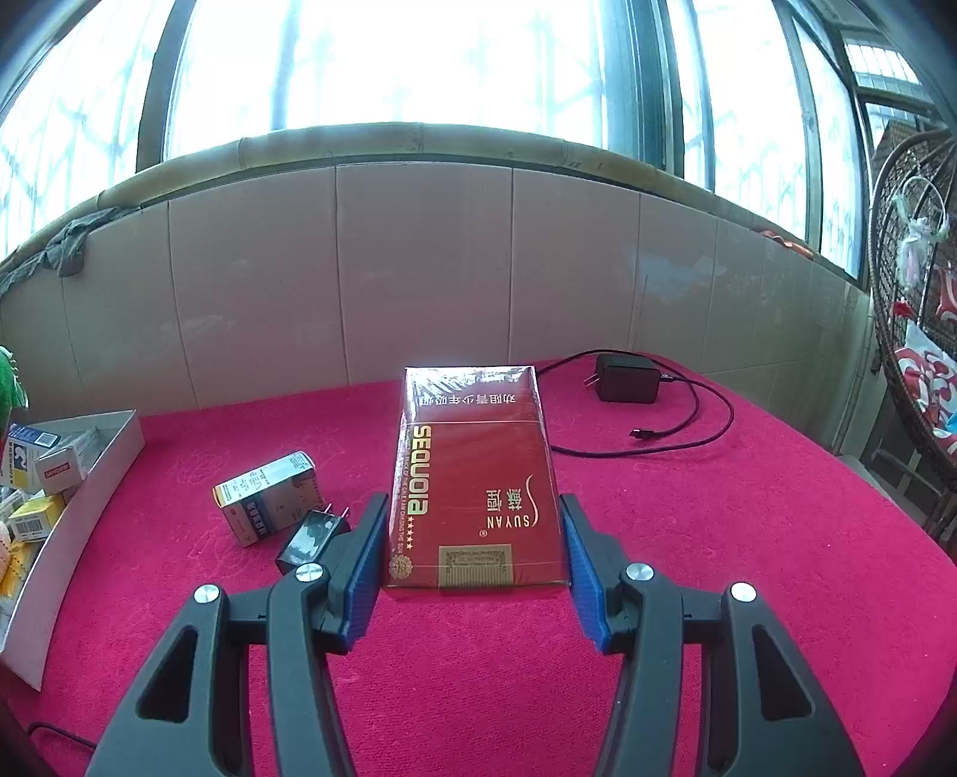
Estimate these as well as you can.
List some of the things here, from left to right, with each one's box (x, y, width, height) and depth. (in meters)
white cardboard box: [213, 451, 108, 96]; 0.191 m
black power adapter: [276, 503, 75, 72]; 0.189 m
black power adapter: [586, 353, 76, 51]; 0.361 m

